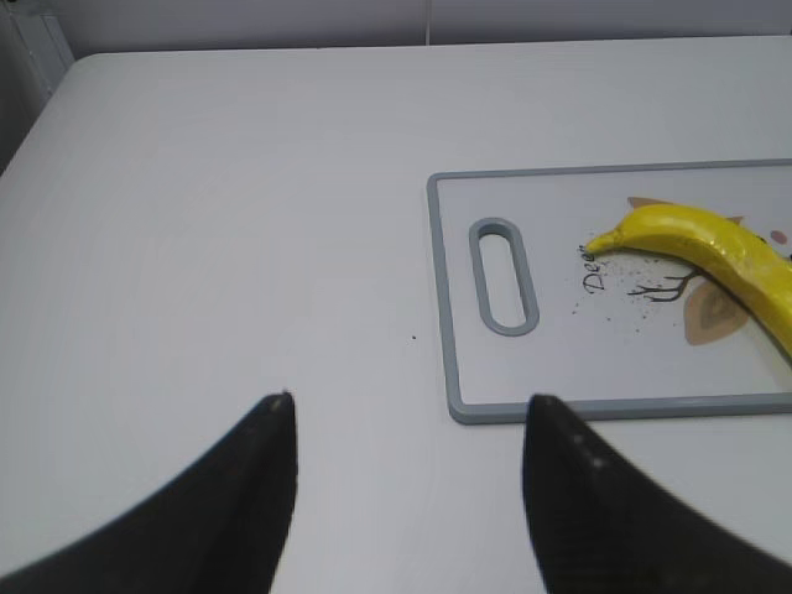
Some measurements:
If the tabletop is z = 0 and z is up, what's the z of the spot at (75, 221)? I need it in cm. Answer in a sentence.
Relative to the tabletop, the height of the spot at (75, 221) is 0.0 cm.
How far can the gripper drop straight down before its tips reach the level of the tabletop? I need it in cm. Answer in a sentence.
The fingertips are 22.9 cm off the tabletop.
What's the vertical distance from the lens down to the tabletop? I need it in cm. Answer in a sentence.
The camera is 34.2 cm above the tabletop.
